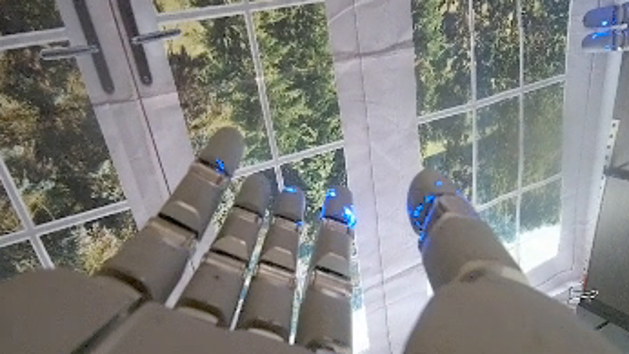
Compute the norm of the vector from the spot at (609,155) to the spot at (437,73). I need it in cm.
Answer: Best guess: 160.2 centimeters.
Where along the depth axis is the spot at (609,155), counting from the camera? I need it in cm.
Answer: It's 183.7 centimeters away.
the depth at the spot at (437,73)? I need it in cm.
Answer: Maybe 70.6 centimeters.
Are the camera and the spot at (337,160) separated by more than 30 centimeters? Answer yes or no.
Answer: yes
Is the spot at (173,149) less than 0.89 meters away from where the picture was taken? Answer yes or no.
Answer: yes
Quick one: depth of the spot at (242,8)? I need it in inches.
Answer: Somewhere near 22.1 inches.
